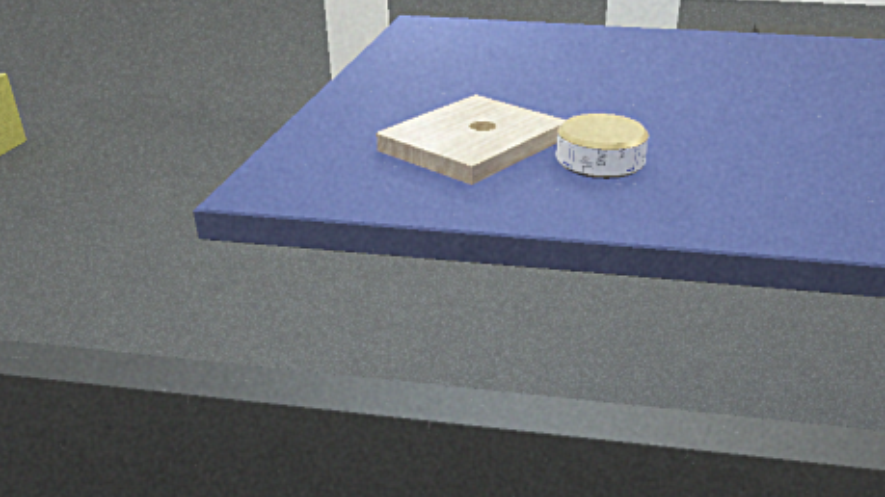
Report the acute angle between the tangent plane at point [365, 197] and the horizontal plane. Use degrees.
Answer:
Roughly 0 degrees
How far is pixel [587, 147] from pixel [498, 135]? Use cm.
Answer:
Roughly 9.8 cm
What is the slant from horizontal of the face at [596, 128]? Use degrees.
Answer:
Roughly 0 degrees
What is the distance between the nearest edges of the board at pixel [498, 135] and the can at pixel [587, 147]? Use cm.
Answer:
Roughly 1.8 cm
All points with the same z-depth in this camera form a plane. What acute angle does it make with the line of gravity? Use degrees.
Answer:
Roughly 29 degrees
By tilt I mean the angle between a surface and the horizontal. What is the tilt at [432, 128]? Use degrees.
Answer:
Roughly 0 degrees
